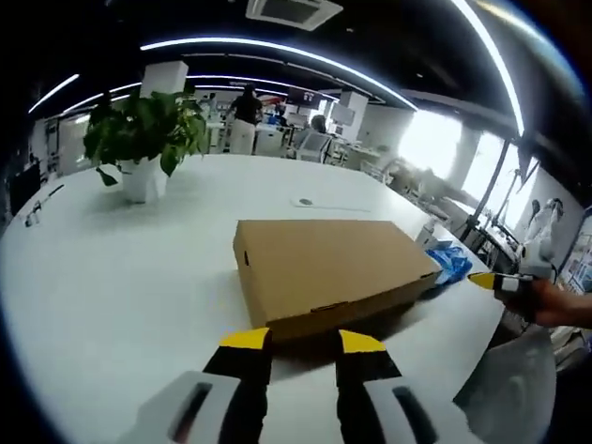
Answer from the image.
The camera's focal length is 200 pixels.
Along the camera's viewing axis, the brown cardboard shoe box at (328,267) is 20 cm out.
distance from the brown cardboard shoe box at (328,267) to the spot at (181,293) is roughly 21 cm
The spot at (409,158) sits 395 cm from the camera.
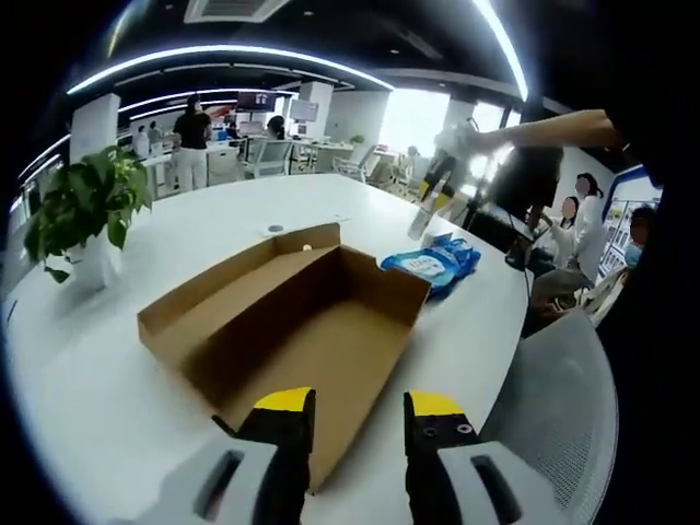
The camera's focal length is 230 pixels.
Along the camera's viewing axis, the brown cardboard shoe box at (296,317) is 32 cm out.
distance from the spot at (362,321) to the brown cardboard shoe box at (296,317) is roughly 10 cm
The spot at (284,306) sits 29 cm from the camera.
